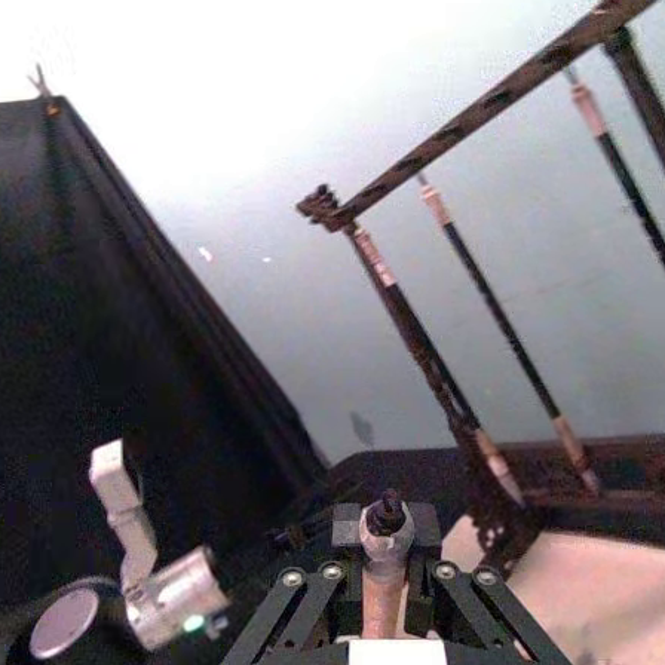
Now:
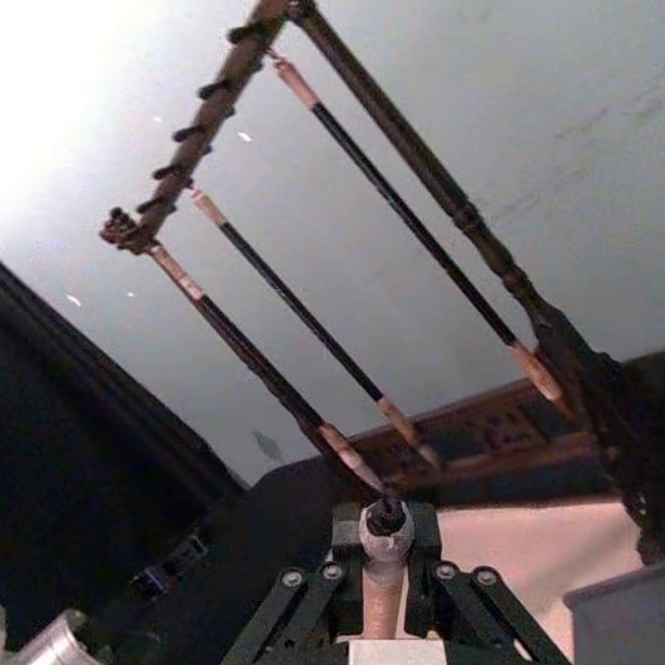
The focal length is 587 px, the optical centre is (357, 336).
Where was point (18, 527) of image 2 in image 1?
hidden
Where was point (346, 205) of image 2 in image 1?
[527, 218]
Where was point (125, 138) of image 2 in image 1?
[310, 114]
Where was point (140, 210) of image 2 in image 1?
[360, 194]
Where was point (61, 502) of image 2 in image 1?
[160, 440]
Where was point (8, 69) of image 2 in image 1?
[211, 31]
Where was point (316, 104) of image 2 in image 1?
[604, 133]
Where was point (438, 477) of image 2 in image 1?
[593, 504]
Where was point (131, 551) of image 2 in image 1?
[213, 499]
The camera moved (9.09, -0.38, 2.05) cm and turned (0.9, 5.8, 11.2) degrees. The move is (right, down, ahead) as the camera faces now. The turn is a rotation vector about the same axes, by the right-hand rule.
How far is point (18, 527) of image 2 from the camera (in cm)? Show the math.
Same point in image 1: hidden, so can't triangulate
Depth ≈ 94.5 cm
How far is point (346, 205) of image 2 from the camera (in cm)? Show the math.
Same point in image 1: (527, 218)
Lens distortion: small
Without the rotation = (527, 218) rotated by (-0.9, -5.8, -11.2) degrees = (440, 206)
Shift in x = 440 − 346 = 94 px
Pixels from centre = 440 − 357 = 83 px
Depth = (focal length × move right − pixels from centre × move ahead) / shift = (587 × 9.09 − 83 × 2.05) / 94 = (5335.83 − 170.15) / 94 = 5165.68 / 94 = 55.0 cm
